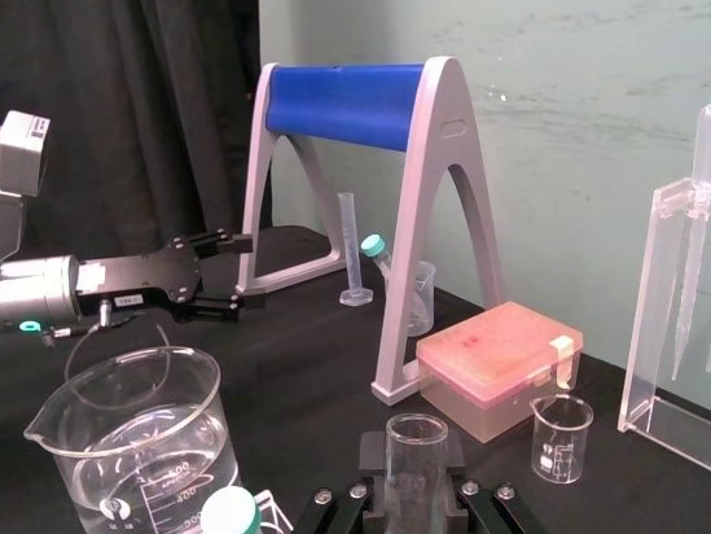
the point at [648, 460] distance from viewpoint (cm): 35.1
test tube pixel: [416, 447]
